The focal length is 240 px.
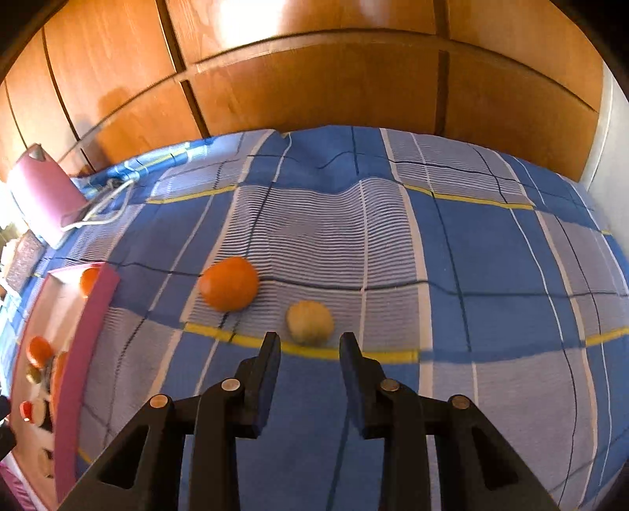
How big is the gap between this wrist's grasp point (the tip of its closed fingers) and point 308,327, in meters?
0.010

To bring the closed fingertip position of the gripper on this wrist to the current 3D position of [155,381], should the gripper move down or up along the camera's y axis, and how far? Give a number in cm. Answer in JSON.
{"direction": "down", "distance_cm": 4.1}

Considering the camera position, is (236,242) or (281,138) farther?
(281,138)

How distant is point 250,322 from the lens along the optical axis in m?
0.160

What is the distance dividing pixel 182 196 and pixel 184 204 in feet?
0.077

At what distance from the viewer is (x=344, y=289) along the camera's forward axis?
0.164 metres

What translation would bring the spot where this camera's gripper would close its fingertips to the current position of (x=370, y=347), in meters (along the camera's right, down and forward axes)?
(0.035, 0.007, 0.008)

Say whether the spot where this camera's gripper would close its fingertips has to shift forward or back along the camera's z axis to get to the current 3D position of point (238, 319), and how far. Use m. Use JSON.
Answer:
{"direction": "forward", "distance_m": 0.033}

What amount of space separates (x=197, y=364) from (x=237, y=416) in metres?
0.097

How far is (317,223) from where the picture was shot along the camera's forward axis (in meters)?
0.204

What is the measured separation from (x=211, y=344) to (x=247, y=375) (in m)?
0.083

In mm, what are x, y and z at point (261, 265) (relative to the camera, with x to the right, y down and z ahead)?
(-38, -7, 187)

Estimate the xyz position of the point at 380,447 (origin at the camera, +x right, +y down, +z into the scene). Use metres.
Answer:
(0.038, 0.092, 0.101)

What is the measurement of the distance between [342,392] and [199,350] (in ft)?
0.326

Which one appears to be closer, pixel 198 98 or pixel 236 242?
pixel 236 242

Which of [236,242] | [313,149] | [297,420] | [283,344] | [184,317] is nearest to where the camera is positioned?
[297,420]

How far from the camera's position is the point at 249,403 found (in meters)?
0.070

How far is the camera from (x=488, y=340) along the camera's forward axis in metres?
0.123

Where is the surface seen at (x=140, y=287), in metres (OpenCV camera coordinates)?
(-0.164, 0.013, 0.195)

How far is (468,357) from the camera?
0.393 feet

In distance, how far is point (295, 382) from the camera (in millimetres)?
131

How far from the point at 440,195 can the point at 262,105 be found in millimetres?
288

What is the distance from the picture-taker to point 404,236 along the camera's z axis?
0.542 feet

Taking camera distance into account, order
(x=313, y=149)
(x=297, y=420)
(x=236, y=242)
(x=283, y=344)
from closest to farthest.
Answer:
1. (x=297, y=420)
2. (x=283, y=344)
3. (x=236, y=242)
4. (x=313, y=149)

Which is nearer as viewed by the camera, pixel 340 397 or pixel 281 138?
pixel 340 397

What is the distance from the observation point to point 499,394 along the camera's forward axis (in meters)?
0.099

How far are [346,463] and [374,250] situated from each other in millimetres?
144
